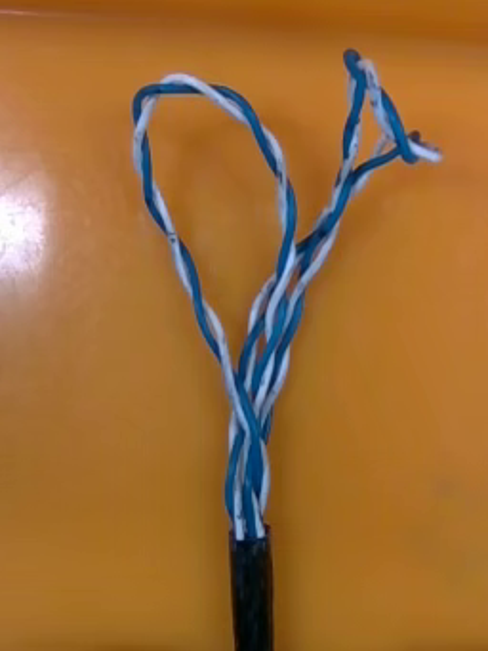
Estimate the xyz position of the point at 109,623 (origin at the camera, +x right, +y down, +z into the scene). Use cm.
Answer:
(-1.9, 4.2, 10.8)

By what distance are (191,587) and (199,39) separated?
7.6 centimetres

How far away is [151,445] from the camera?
10.6 cm

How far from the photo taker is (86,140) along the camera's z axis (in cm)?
10.6

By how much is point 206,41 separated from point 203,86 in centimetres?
1.4

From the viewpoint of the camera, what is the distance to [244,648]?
3.98 inches

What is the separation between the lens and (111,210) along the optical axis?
106mm

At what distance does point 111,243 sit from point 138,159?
13mm

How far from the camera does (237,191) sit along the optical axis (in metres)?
0.104

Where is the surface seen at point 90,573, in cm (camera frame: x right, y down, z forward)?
(-2.2, 3.5, 10.8)

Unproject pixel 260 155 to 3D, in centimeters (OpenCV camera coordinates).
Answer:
(0.2, -2.3, 10.4)

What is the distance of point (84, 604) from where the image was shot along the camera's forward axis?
10.8 cm

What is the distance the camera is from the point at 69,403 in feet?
0.352

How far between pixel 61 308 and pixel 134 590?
0.134ft

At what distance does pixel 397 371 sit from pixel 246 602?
37 millimetres

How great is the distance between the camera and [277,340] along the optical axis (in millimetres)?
101

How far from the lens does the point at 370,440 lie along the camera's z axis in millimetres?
103

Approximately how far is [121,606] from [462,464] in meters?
0.052
